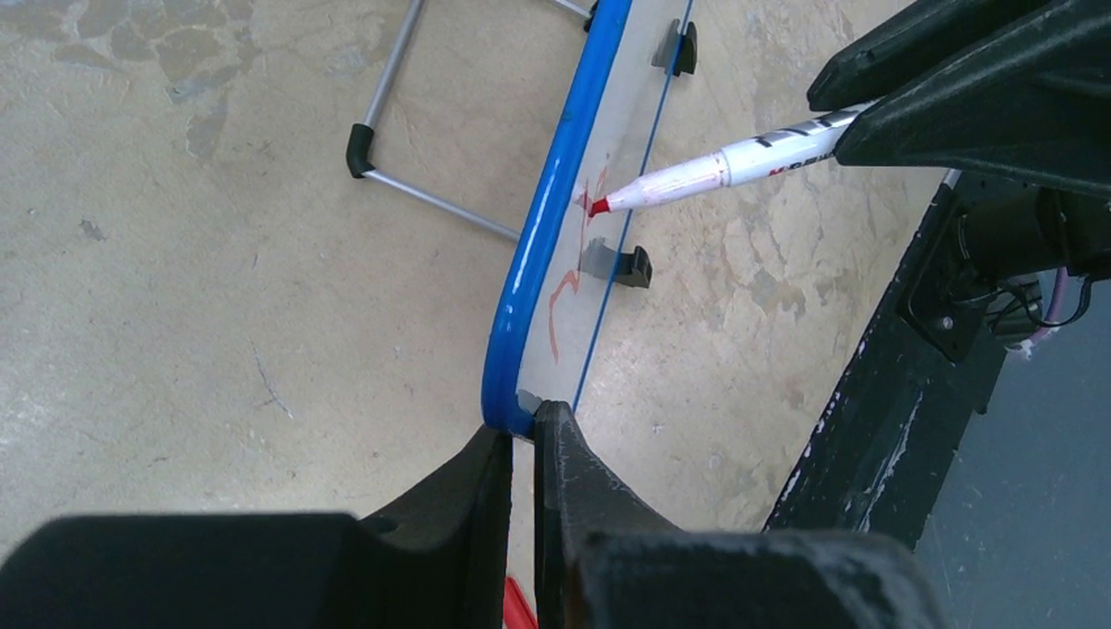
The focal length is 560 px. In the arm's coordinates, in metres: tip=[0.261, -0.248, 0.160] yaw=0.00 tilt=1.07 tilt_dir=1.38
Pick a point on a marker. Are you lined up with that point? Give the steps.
Marker: at (773, 153)
Where the gripper would land if lowered vertically: (447, 419)
Gap right in the image ≈ 0.042 m
Gap up in the image ≈ 0.058 m
Image right, in the arm's axes = (cos(yaw), sin(yaw)) = (cos(0.00), sin(0.00)) = (1.000, 0.000)
Image up, in the arm's axes = (-sin(yaw), cos(yaw)) = (0.000, 1.000)
Move = gap right × image right + gap up × image up = 0.042 × (1.000, 0.000) + 0.058 × (0.000, 1.000) = (0.042, 0.058) m
New position = tip + move = (0.261, -0.248) + (0.042, 0.058) = (0.303, -0.190) m
Length of the move = √(0.042² + 0.058²) = 0.072 m
Lined up (within 0.02 m)? 0.072 ≥ 0.02, so no
